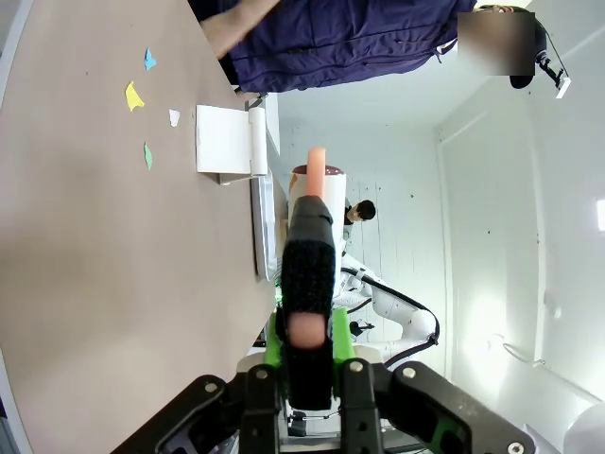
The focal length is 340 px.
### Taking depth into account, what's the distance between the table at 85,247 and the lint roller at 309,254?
18.7 centimeters

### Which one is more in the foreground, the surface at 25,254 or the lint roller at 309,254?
the lint roller at 309,254

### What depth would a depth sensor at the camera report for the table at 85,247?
20.7 centimeters

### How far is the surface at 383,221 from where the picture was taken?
450.0 centimeters

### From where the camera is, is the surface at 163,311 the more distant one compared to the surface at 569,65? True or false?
false

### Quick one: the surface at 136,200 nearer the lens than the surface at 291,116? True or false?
true

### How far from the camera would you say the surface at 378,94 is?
360.3 centimeters

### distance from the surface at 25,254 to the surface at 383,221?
451.6 centimeters

